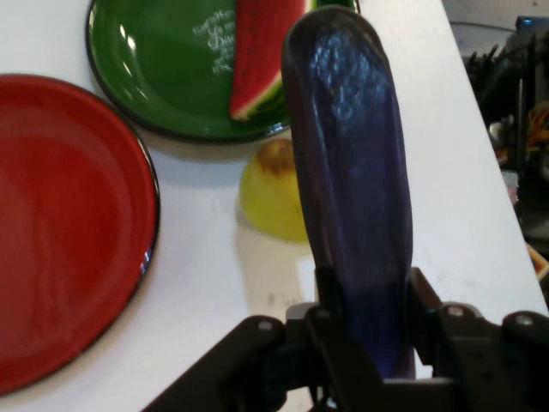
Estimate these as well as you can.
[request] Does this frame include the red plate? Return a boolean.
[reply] True
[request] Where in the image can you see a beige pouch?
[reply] The camera can't see the beige pouch from here.
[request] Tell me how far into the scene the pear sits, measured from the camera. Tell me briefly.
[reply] Roughly 33.2 cm from the viewpoint.
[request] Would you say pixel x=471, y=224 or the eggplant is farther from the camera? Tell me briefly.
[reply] That's pixel x=471, y=224.
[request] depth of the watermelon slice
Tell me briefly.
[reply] Somewhere near 41.4 cm.
